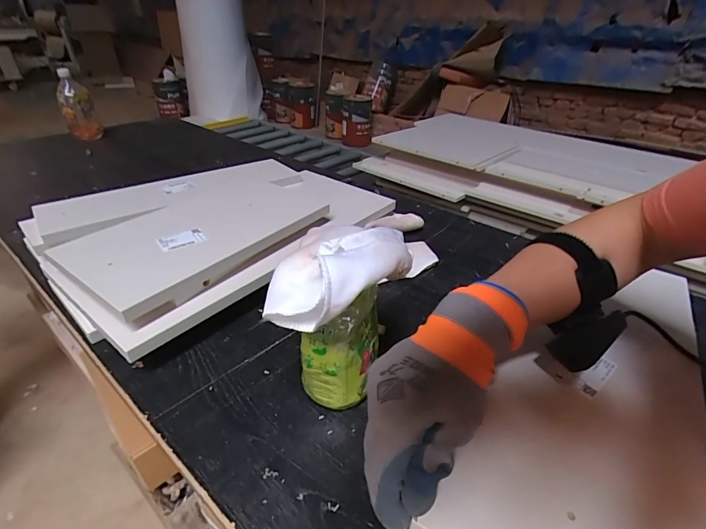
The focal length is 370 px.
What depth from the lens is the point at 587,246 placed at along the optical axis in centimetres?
30.4

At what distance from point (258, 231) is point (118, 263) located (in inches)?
11.04

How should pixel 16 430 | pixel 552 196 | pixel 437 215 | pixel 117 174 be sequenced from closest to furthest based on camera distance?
1. pixel 437 215
2. pixel 117 174
3. pixel 16 430
4. pixel 552 196

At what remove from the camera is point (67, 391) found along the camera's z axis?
133.7 cm

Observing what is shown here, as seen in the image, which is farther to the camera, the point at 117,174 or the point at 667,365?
the point at 117,174

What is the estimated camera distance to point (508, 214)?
167.3 cm

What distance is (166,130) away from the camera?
4.071 ft

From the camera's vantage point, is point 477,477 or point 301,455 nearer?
point 477,477

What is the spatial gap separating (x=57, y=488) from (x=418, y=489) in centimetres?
126.6

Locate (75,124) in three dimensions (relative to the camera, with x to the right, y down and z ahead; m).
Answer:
(-0.830, -0.420, 1.117)

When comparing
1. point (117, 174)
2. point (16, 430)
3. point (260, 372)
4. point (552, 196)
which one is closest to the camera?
point (260, 372)

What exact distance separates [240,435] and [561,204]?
157.2 cm

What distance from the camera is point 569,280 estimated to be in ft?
0.973

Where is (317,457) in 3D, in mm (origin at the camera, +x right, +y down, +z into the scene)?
(-34, 185, 358)

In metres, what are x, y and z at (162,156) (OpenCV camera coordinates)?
(-0.578, -0.328, 1.130)

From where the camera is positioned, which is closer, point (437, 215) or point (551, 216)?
point (437, 215)

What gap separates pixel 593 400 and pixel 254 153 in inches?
47.34

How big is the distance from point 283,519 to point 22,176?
102.7 centimetres

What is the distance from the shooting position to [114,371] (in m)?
0.435

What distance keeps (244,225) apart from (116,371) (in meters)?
0.405

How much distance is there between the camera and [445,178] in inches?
68.20

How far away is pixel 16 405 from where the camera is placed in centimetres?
126.8

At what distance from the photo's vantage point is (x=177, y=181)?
28.55 inches
